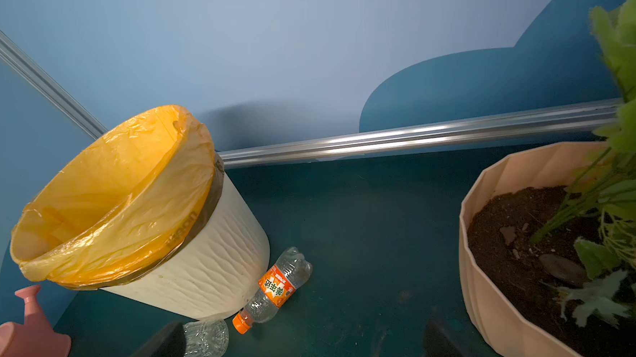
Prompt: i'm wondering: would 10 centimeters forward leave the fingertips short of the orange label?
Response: yes

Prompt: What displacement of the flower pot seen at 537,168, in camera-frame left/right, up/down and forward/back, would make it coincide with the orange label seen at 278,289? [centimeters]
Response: left 29.5 centimeters, then down 17.4 centimeters, then forward 13.7 centimeters

